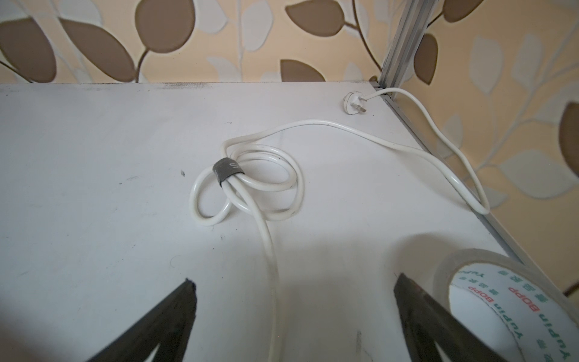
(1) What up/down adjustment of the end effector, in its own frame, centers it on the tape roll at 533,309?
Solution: 47 mm down.
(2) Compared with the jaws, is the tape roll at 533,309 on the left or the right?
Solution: Right.
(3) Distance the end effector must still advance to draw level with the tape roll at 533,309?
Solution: 23 mm.
